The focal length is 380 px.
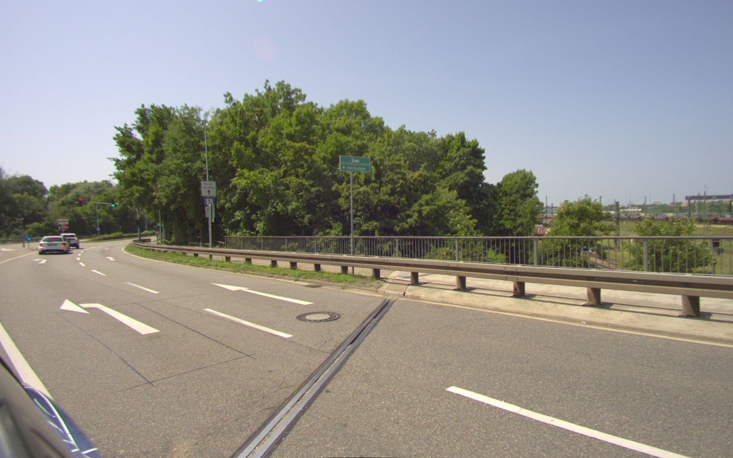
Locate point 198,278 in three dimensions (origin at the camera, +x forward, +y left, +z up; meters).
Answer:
(13.33, 5.68, -1.73)

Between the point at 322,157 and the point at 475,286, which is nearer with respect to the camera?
the point at 475,286

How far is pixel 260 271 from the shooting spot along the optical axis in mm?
13718

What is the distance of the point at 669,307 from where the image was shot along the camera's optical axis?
6147 millimetres

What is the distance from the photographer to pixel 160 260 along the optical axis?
22037 millimetres

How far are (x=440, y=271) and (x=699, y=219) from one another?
1915 centimetres

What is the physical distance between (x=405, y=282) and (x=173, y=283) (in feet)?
24.3

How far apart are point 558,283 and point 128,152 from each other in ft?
131

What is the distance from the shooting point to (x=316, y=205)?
72.7 ft

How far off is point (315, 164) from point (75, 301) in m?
16.3

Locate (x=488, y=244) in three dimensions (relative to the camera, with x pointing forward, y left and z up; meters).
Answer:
(10.86, -3.63, -0.47)

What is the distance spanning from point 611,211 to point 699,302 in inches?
1345

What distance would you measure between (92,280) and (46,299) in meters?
4.26

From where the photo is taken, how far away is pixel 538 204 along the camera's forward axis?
213 feet

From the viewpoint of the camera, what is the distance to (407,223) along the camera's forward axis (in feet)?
60.2

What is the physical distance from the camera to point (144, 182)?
32803mm

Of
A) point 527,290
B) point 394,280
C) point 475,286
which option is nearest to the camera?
point 527,290

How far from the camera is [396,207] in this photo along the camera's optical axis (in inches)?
876

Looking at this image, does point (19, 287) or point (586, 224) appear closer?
point (19, 287)

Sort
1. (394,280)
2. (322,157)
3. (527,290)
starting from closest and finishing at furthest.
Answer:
(527,290) < (394,280) < (322,157)

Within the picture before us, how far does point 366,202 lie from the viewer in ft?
68.3

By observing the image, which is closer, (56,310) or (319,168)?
(56,310)

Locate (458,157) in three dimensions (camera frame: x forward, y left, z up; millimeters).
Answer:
(51332, -13170, 9262)
